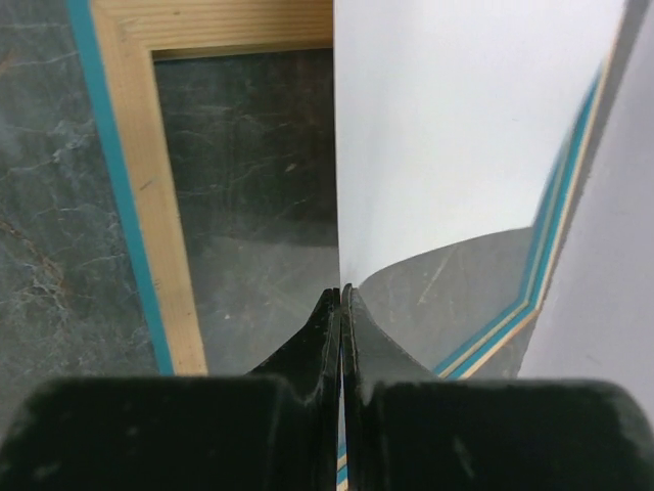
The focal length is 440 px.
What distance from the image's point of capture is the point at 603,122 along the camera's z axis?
1.669ft

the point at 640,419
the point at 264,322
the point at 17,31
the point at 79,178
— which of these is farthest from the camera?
the point at 264,322

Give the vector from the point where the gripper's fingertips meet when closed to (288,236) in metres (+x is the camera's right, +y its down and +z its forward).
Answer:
(-0.025, -0.022, 0.081)

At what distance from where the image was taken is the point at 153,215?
156mm

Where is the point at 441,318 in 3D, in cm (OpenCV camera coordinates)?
(10.4, 6.6, 39.4)

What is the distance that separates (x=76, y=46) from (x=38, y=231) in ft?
0.201

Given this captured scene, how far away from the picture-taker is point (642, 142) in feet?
1.690

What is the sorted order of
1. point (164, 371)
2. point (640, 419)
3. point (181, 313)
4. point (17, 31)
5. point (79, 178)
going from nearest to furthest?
point (640, 419)
point (17, 31)
point (79, 178)
point (181, 313)
point (164, 371)

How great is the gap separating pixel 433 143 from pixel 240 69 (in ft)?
0.422

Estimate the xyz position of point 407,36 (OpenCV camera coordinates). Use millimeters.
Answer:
(38, -99, 207)

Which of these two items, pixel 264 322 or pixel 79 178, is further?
pixel 264 322

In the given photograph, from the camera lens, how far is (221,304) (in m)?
0.216

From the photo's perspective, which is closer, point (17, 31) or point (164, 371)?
point (17, 31)

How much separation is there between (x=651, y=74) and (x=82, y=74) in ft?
1.957

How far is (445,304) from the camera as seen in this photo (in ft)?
1.271

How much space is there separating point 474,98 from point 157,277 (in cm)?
21.7

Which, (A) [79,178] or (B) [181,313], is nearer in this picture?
(A) [79,178]

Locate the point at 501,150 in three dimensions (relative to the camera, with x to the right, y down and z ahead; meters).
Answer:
(0.133, -0.072, 0.331)

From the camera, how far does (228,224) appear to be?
20.2cm

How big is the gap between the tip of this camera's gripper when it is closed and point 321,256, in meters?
0.105

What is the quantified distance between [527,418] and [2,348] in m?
0.181

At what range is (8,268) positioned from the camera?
0.491ft

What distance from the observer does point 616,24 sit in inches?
15.26

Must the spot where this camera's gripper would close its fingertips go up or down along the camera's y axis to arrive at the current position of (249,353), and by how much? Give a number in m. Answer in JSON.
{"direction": "down", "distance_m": 0.041}

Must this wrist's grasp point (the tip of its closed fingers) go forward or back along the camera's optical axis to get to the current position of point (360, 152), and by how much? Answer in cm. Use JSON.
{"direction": "forward", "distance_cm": 6.4}

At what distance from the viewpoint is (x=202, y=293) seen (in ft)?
0.677

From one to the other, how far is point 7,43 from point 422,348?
0.347 m
